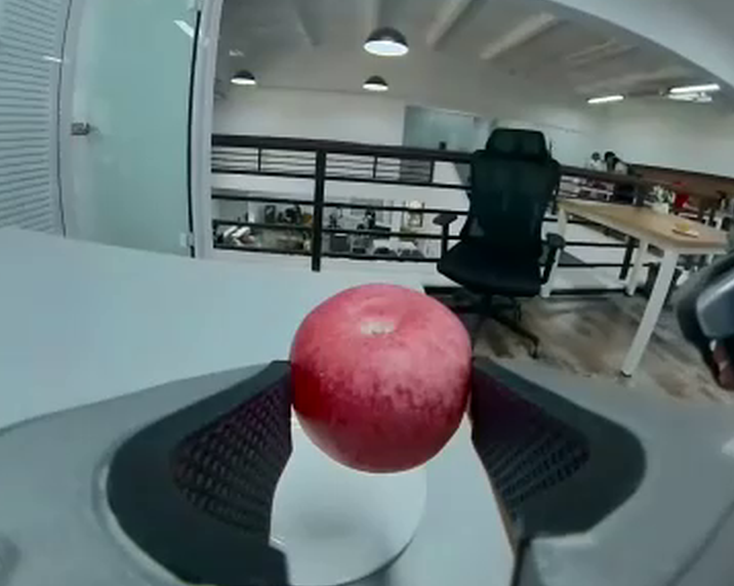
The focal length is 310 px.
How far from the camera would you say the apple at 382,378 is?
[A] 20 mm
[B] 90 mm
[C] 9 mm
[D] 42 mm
B
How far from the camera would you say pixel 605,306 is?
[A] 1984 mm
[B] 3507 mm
A
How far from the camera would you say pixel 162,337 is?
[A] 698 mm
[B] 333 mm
B
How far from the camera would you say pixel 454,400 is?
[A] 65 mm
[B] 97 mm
B
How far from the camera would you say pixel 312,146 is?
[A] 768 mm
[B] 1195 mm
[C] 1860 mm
C
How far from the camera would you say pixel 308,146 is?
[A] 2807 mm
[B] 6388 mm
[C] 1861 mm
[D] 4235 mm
C
